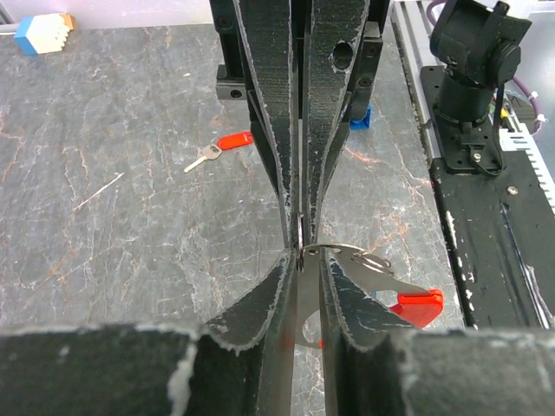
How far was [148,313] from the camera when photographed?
1.196ft

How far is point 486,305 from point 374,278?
0.232 m

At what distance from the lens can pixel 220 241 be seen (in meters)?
0.402

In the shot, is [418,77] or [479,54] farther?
[418,77]

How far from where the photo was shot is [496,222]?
0.373m

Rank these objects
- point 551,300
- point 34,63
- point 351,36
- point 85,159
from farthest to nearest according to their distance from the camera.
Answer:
point 34,63, point 85,159, point 551,300, point 351,36

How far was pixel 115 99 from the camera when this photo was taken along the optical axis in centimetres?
56.6

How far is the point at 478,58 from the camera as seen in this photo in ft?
1.154

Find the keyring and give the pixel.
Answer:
(353,267)

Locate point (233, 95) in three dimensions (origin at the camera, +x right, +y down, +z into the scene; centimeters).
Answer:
(-2.2, -5.8, 19.6)

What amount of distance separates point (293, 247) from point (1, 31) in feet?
2.678

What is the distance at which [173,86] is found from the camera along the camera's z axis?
56.9cm

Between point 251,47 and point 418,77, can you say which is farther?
point 418,77

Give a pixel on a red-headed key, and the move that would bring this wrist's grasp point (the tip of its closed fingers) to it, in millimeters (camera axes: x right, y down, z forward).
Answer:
[220,149], offset (-82, -93, 332)

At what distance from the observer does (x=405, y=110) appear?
48.8cm

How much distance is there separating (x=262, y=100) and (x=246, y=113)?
15.28 inches

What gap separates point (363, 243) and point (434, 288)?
81mm

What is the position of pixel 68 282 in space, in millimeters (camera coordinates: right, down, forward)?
(-208, 75, 394)

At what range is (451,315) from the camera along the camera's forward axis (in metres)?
0.326
